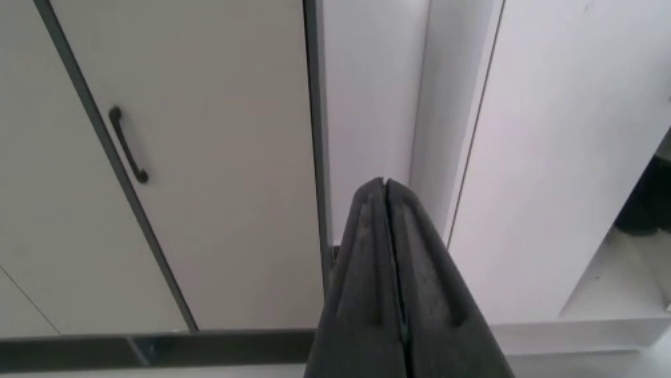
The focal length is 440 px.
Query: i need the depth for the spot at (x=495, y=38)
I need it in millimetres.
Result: From where the picture was taken, the spot at (x=495, y=38) is about 452 mm away.
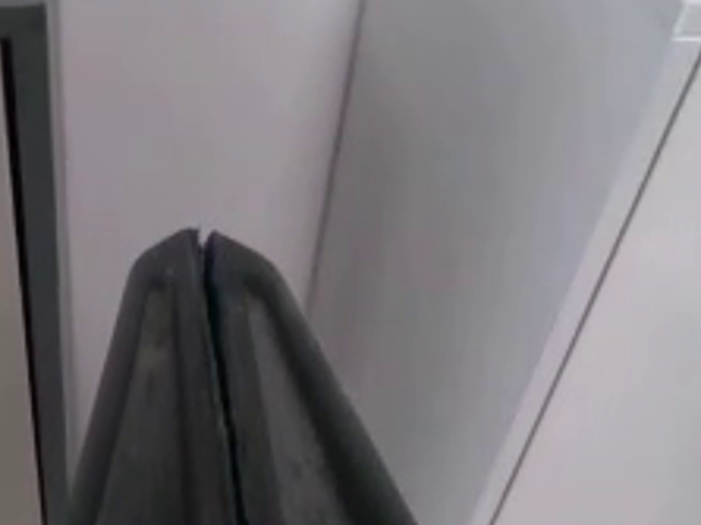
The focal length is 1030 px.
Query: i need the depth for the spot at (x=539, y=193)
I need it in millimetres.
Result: From where the picture was taken, the spot at (x=539, y=193) is about 401 mm away.
